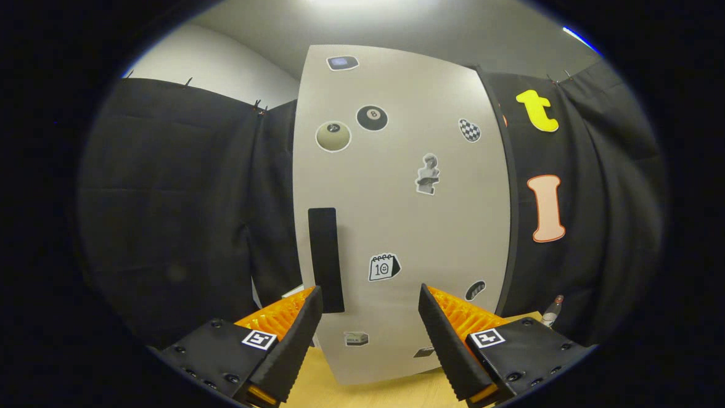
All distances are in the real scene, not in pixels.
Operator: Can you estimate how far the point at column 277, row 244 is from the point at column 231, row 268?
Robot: ~28.5 centimetres
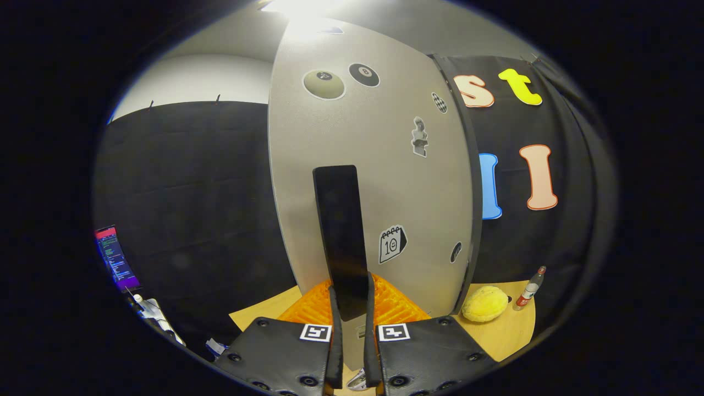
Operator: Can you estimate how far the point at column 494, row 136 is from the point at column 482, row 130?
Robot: ~6.5 centimetres
